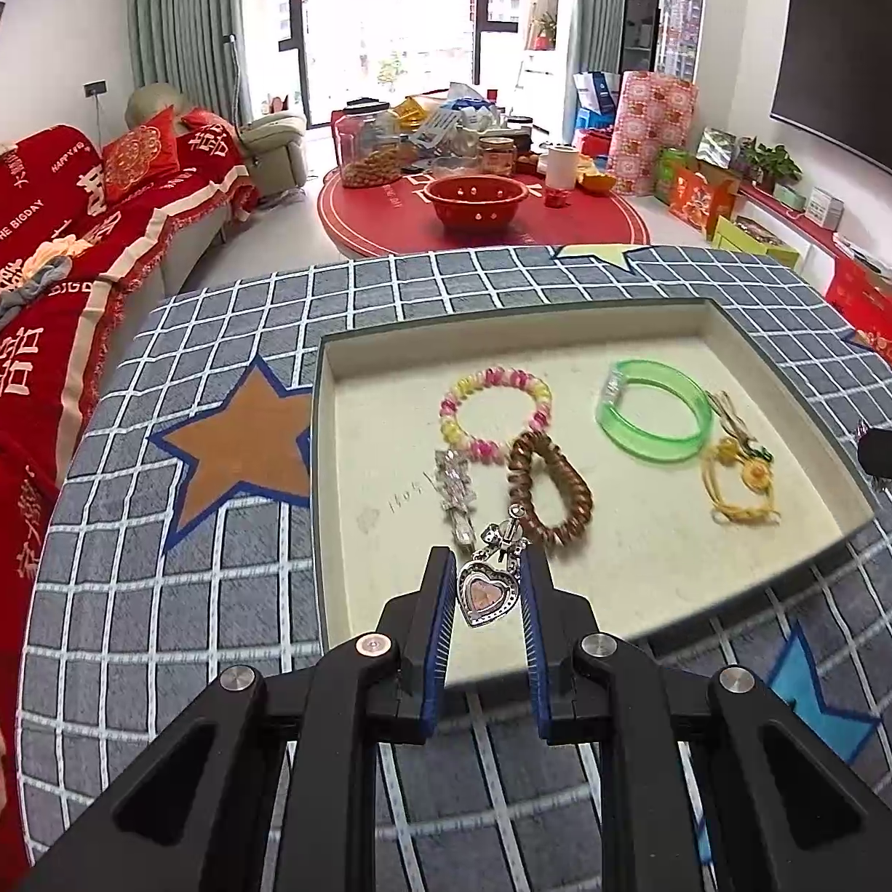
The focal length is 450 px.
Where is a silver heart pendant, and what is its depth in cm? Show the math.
Pixel: (490, 591)
Edge pixels: (477, 560), (497, 619)
Apparent span = sqrt((497 - 477)^2 + (619 - 560)^2) = 62 px
Real span: about 1.8 cm
Depth = focal length * real span / apparent span = 450 * 1.8 / 62 = 13.1 cm
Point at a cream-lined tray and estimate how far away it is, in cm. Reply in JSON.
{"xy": [655, 562], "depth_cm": 20.1}
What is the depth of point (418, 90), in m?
3.279
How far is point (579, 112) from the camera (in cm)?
248.5
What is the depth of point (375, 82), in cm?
313.3
